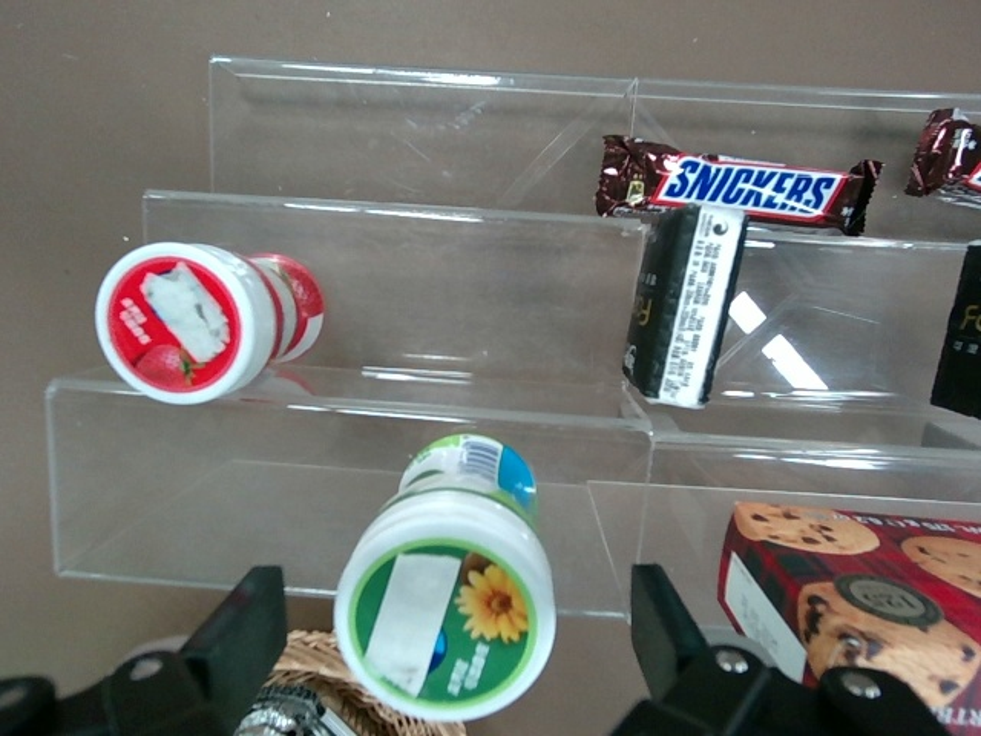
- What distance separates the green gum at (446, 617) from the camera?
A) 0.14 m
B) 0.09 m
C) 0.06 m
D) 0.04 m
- A
